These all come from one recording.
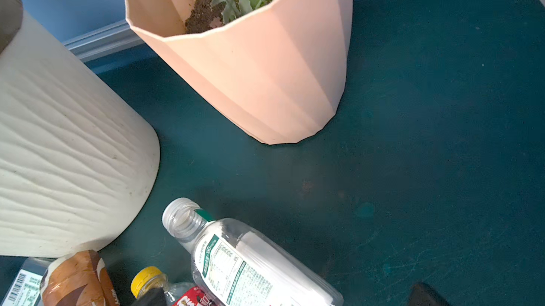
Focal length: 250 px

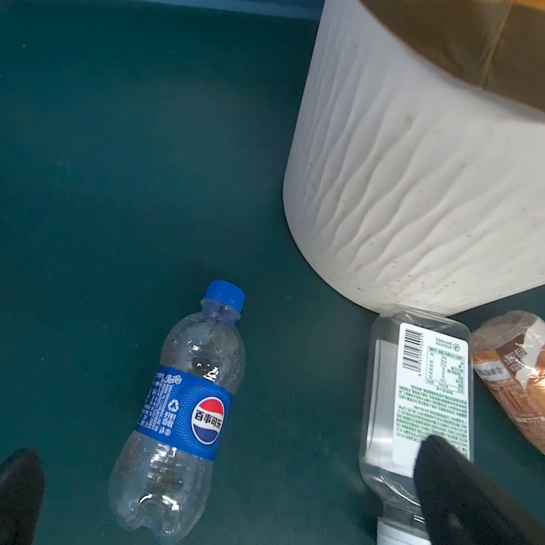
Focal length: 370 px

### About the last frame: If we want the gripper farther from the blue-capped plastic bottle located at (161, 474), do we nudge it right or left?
Right.

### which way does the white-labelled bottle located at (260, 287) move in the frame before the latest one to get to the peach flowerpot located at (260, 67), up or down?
Up.

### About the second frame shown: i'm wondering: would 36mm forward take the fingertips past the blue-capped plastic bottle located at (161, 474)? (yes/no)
No.

